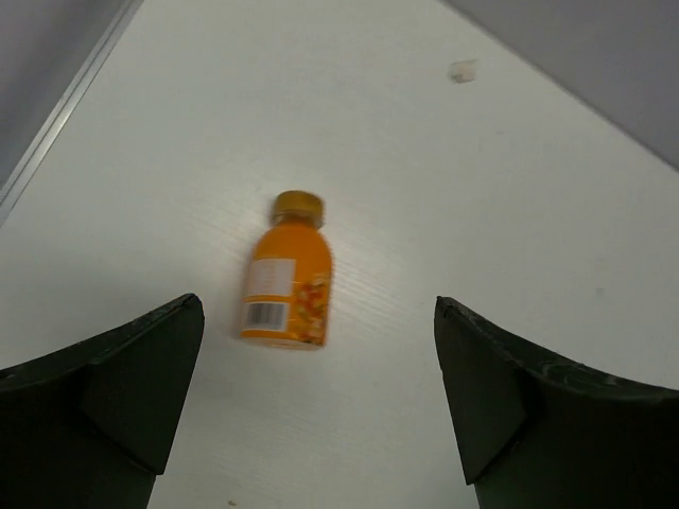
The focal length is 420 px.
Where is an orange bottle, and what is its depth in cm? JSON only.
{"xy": [286, 297], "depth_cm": 28.1}
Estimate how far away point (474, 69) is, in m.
0.41
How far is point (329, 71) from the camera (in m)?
0.38
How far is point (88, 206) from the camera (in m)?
0.32
